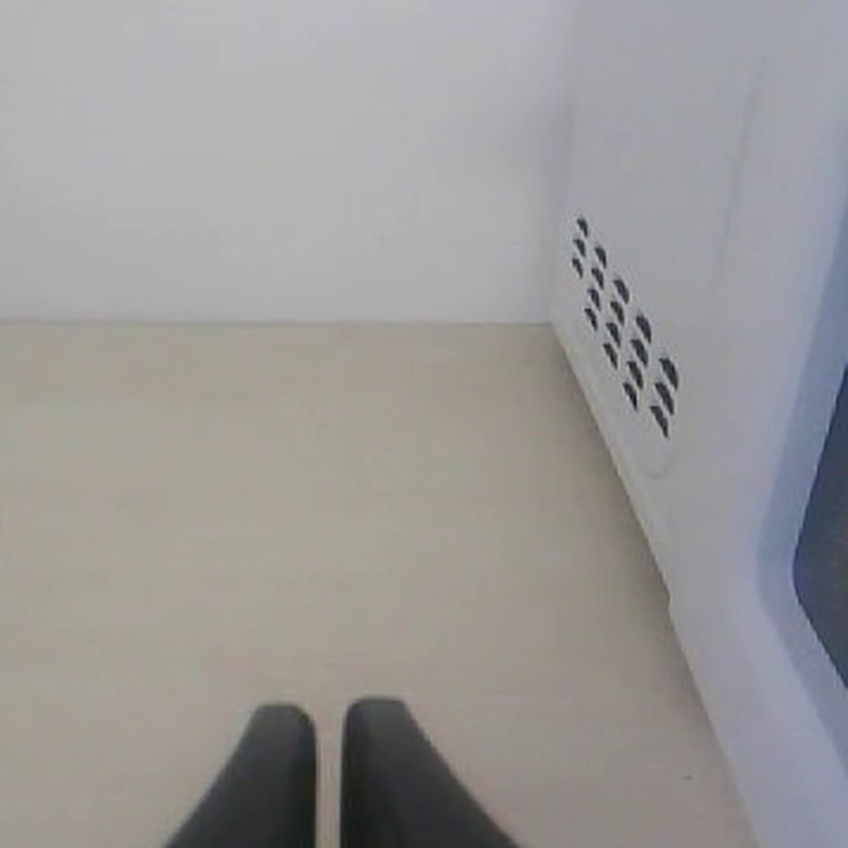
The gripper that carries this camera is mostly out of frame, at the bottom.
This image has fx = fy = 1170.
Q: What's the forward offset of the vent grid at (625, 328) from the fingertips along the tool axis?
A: roughly 36.0 centimetres
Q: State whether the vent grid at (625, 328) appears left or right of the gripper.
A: right
